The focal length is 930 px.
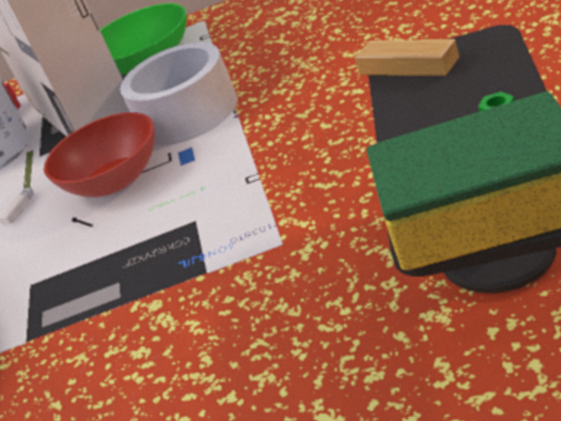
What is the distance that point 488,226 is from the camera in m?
0.420

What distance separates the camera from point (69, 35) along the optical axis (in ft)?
2.617

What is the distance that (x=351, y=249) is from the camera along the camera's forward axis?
2.009 ft

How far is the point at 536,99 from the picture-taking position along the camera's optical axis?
1.460 feet

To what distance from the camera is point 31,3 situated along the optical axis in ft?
2.523

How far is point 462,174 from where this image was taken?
0.418 meters

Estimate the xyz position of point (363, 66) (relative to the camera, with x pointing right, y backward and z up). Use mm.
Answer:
(52, -587, 91)

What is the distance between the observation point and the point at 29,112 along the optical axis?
96.3 centimetres

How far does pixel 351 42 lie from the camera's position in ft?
2.780

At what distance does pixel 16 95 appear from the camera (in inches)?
39.96
